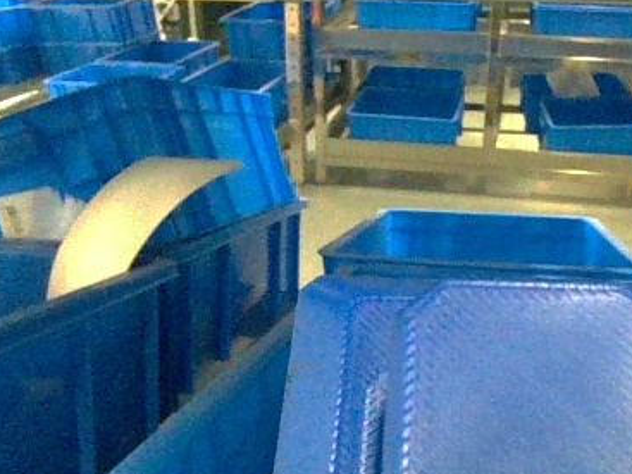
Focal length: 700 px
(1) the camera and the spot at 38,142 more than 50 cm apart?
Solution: yep
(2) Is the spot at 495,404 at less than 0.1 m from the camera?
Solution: yep
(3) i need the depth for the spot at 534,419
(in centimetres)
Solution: From the lens, the spot at 534,419 is about 5.9 cm away.
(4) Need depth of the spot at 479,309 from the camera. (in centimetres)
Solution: The range from the camera to the spot at 479,309 is 6.6 cm.
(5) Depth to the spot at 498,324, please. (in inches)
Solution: The spot at 498,324 has a depth from the camera of 2.5 in.
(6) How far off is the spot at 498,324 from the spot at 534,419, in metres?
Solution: The real-world distance between the spot at 534,419 and the spot at 498,324 is approximately 0.010 m.
